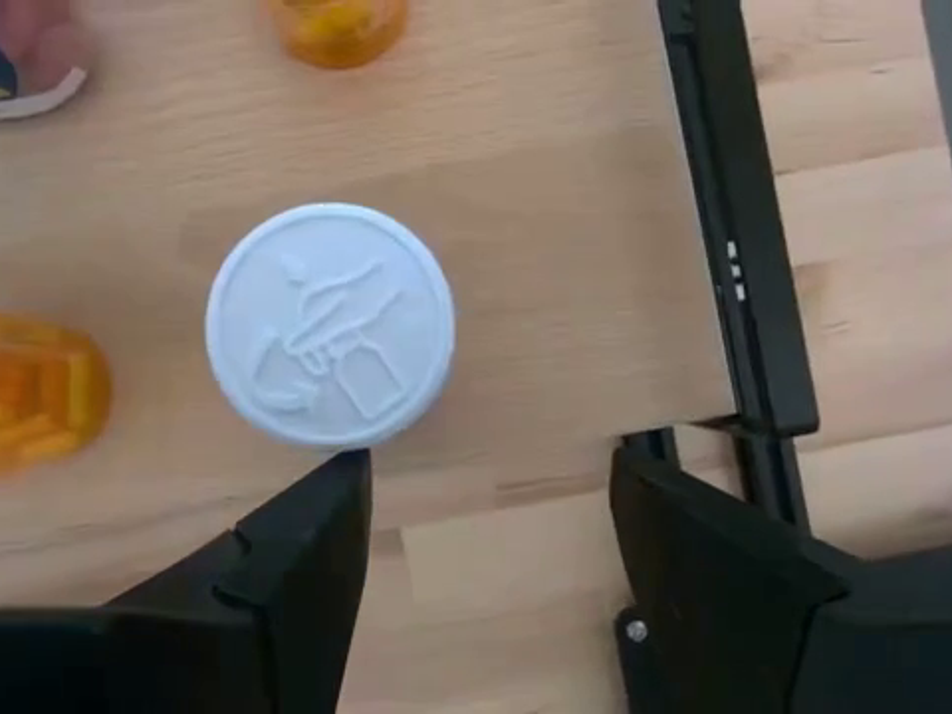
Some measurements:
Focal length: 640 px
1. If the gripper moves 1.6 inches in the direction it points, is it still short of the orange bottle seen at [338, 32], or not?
Yes.
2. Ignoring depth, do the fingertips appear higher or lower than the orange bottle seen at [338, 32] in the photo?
Lower.
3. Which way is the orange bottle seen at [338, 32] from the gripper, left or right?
Left.
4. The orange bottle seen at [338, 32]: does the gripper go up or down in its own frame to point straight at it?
Up.
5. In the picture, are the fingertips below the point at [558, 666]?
No.
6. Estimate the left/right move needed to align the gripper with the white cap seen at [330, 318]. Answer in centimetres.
Left 2.7 centimetres.
